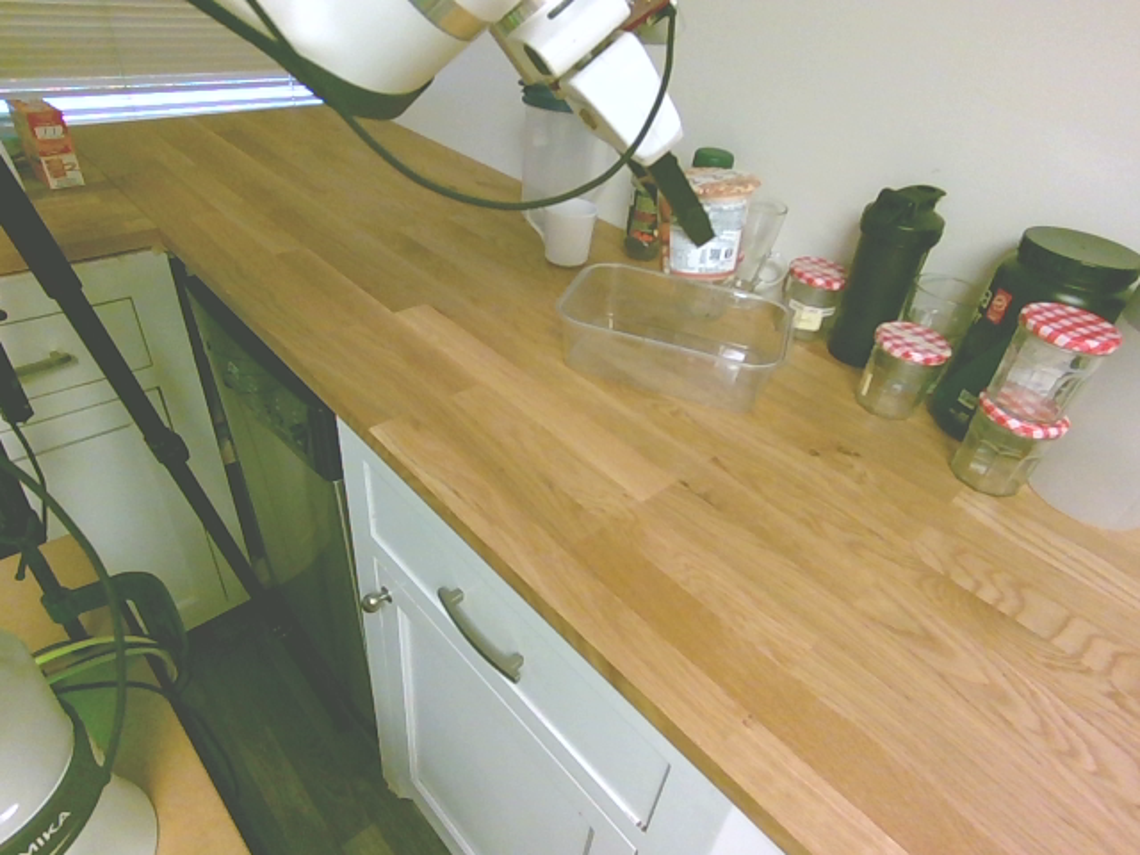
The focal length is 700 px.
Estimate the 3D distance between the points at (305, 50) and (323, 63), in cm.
1.1
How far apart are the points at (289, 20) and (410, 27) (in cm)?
6.7
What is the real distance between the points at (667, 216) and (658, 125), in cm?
16.4
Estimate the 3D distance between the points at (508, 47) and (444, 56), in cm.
8.1
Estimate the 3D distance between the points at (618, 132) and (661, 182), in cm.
8.1
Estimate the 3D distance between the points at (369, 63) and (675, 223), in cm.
29.7
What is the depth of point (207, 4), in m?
0.367
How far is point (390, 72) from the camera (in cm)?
42.3
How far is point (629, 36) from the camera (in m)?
0.438
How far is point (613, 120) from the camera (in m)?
0.449
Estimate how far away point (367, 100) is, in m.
0.438
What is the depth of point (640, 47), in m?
0.436
